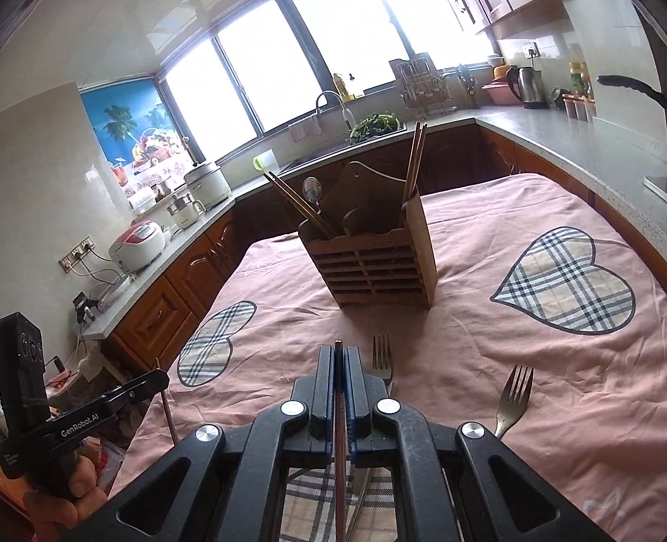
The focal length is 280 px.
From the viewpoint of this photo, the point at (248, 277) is 62.4 centimetres away.
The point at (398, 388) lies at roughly 25.9 centimetres from the camera.
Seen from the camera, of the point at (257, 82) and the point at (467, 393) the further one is the point at (257, 82).
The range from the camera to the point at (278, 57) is 164.0 centimetres.
